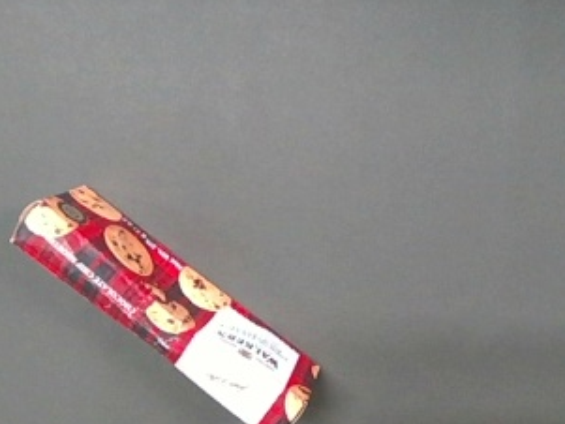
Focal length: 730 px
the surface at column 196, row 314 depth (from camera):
52.2 cm
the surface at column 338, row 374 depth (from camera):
57.1 cm
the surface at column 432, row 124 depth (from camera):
55.2 cm
